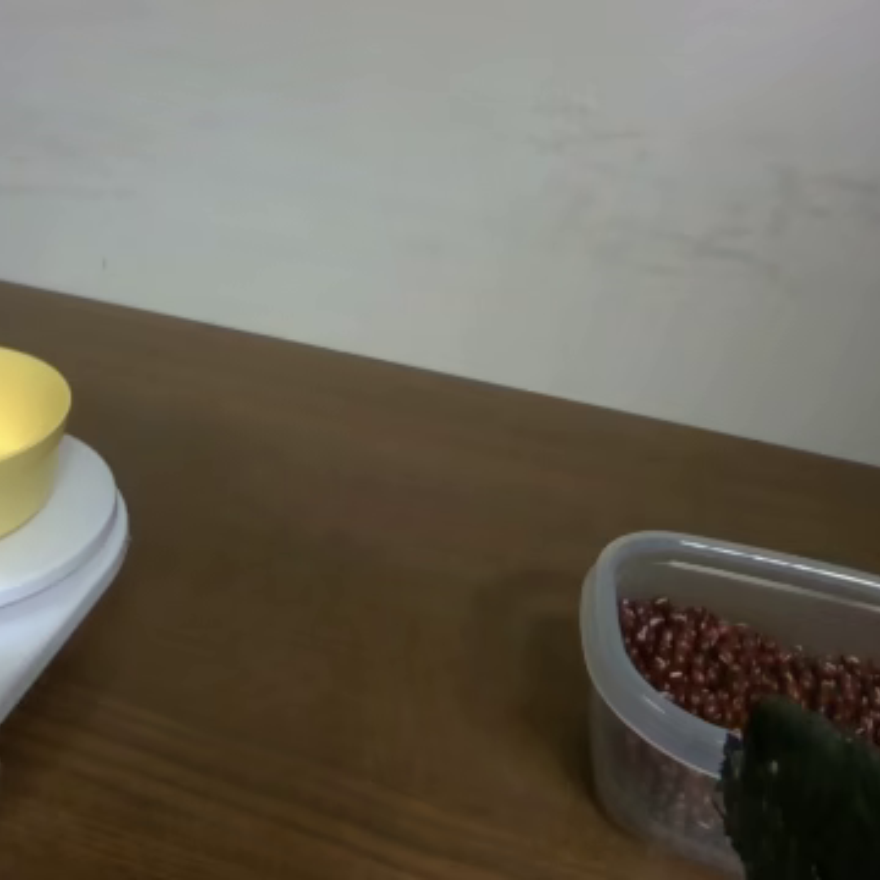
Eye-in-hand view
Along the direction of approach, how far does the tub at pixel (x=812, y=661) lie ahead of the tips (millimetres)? 180 millimetres.
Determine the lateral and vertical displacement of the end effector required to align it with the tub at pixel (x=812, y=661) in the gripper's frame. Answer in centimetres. 17.9 centimetres right and 14.1 centimetres down.
